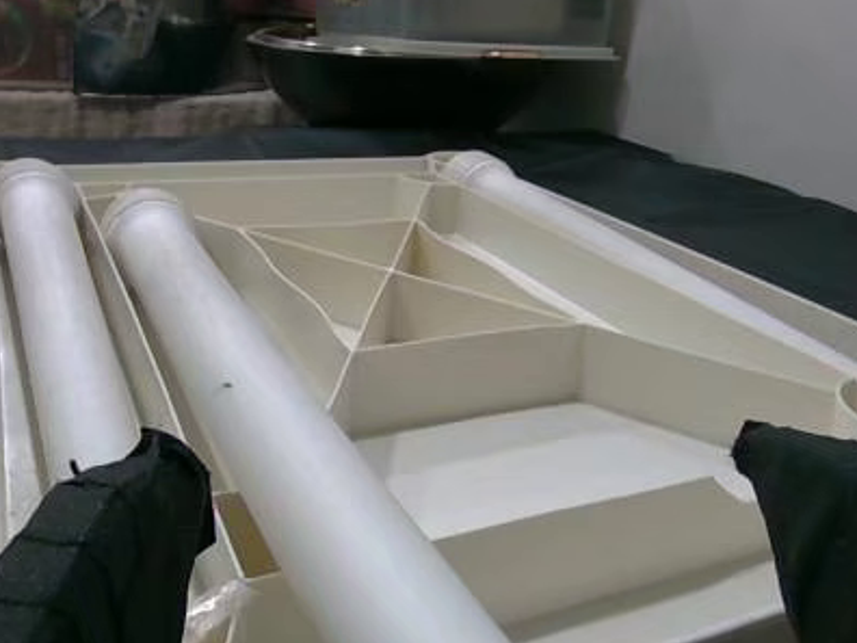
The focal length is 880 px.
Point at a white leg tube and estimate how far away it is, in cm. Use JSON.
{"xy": [46, 247], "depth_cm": 40.0}
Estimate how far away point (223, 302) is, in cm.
30.8
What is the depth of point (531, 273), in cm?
50.2
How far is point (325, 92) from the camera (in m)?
0.955
